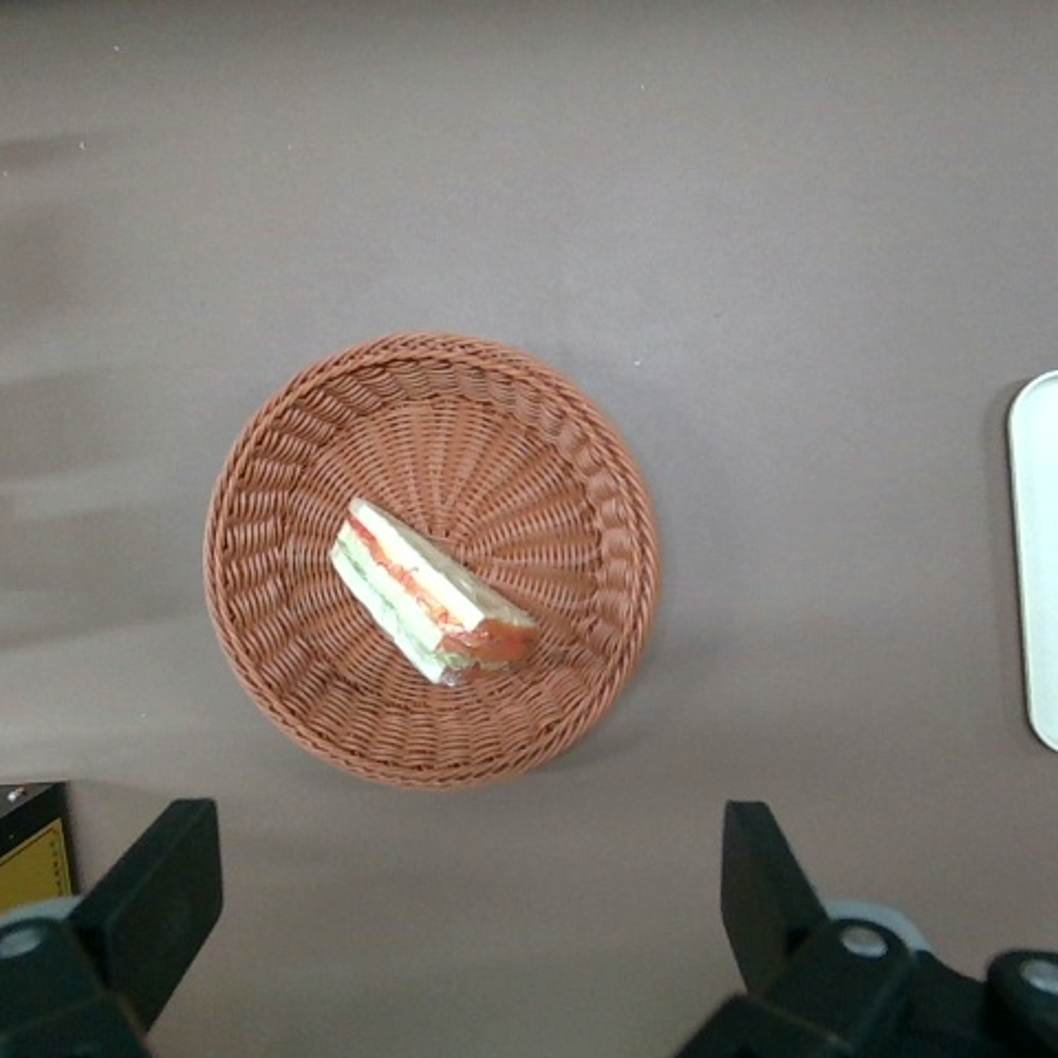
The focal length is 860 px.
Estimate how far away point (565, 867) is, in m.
0.615
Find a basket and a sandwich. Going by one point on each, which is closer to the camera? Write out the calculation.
Basket: at (455, 430), depth ≈ 57.4 cm
Sandwich: at (459, 633), depth ≈ 47.6 cm
Compare the depths: 47.6 < 57.4
Closer: sandwich
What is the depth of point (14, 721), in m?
0.620
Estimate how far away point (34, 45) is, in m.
0.577
